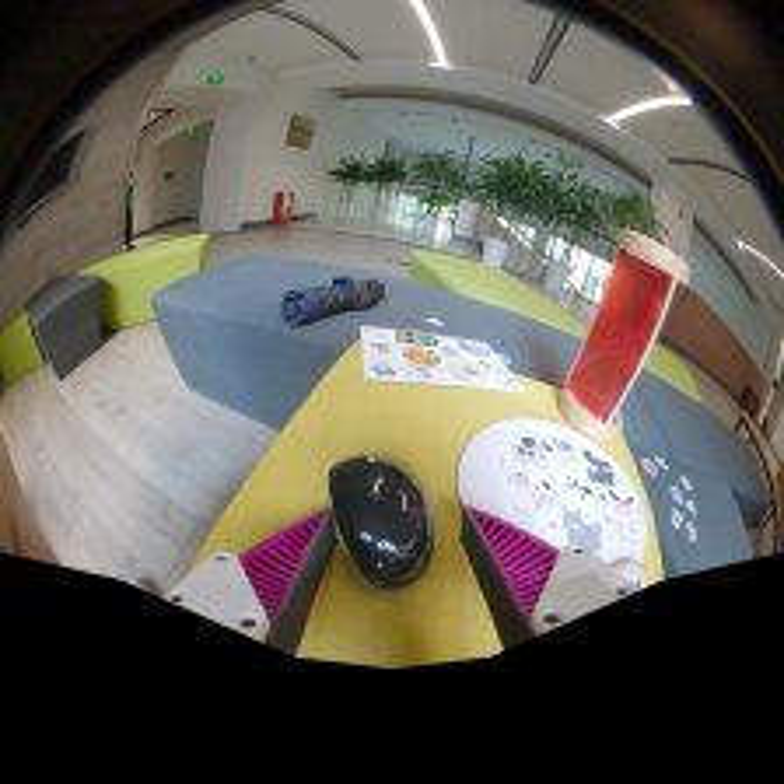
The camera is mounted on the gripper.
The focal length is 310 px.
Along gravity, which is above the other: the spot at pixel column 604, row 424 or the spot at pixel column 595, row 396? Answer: The spot at pixel column 595, row 396 is higher.
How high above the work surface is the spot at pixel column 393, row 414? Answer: It's 0.0 cm up.
